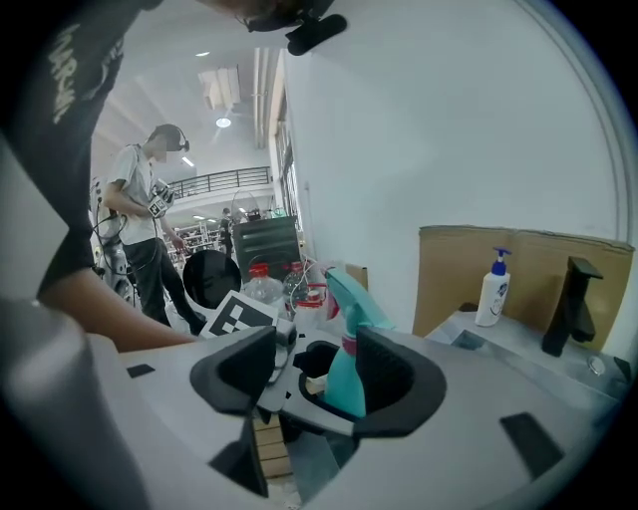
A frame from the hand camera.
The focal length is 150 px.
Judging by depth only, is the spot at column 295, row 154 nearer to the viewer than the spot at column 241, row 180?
yep
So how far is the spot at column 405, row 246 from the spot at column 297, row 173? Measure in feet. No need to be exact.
around 6 ft
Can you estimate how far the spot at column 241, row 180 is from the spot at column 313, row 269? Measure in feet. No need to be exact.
around 19 ft
